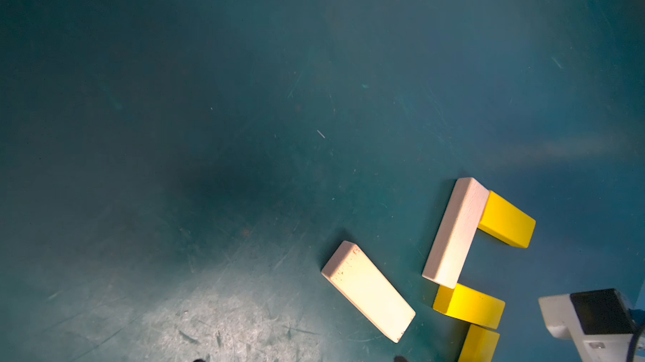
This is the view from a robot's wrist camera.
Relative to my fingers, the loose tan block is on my right.
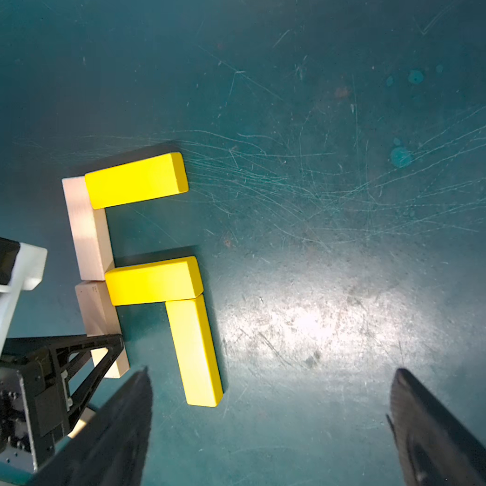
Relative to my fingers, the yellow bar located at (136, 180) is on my left.
